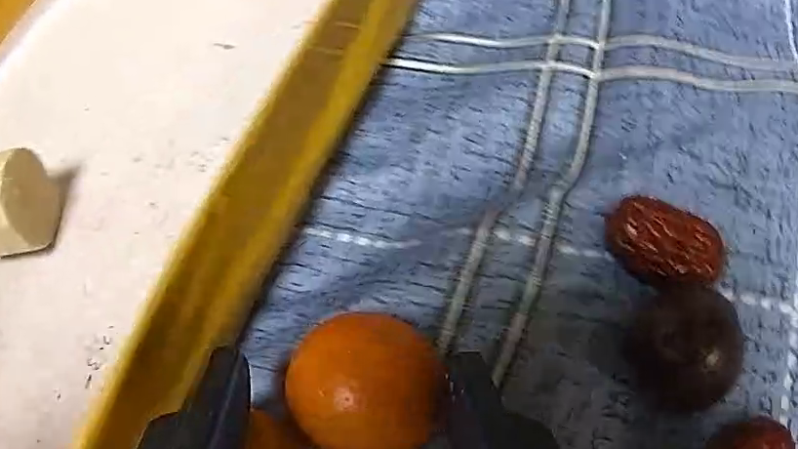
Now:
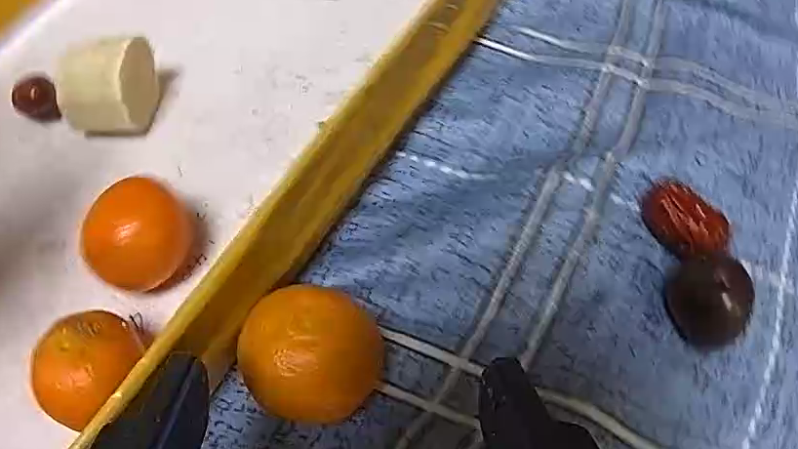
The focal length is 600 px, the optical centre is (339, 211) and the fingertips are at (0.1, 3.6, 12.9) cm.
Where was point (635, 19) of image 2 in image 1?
out of view
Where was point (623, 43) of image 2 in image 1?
[565, 27]
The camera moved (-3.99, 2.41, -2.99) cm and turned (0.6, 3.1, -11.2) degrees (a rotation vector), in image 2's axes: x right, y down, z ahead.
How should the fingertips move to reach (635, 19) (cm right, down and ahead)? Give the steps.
In image 1: out of view, so can't triangulate
Depth by eye ~ 22.6 cm
Right of the camera ~ 12.7 cm
Down from the camera ~ -8.3 cm
From the fingertips = (right, down, depth) - fingertips = (12.7, -8.3, 22.6) - (0.1, 3.6, 12.9) = (12.6, -11.9, 9.7) cm
Between the fingers? no
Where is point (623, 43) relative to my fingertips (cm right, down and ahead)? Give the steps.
In image 1: (565, 27)
Lens distortion: too large to triangulate
Depth by eye ~ 21.8 cm
Right of the camera ~ 11.6 cm
Down from the camera ~ -6.8 cm
From the fingertips = (right, down, depth) - fingertips = (11.6, -6.8, 21.8) - (0.1, 3.6, 12.9) = (11.5, -10.4, 8.9) cm
Between the fingers? no
